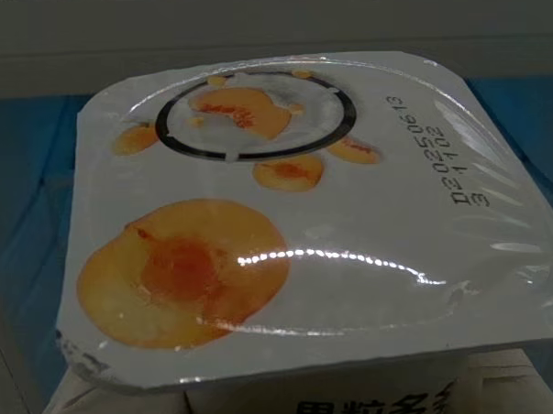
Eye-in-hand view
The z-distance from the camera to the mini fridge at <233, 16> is 21.7 cm.
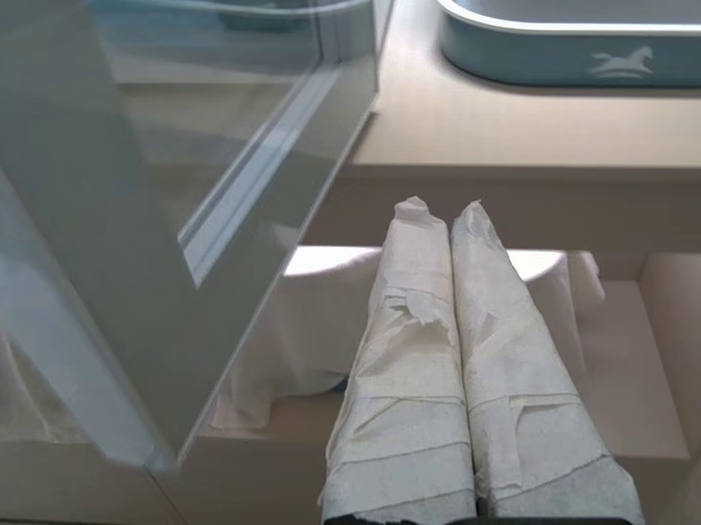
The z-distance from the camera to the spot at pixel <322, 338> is 81.3 cm.
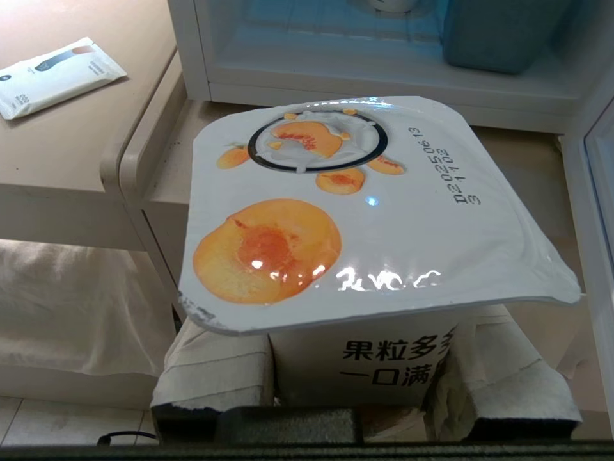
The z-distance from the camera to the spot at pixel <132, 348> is 72.2 cm.
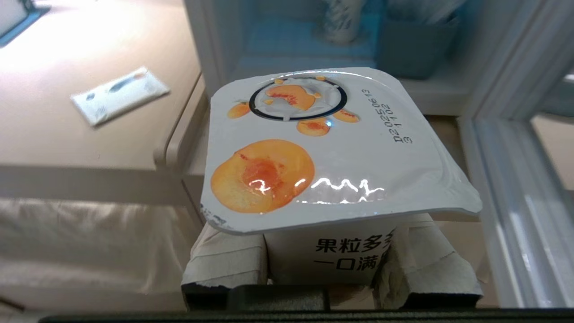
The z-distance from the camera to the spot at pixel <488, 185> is 28.0 cm.
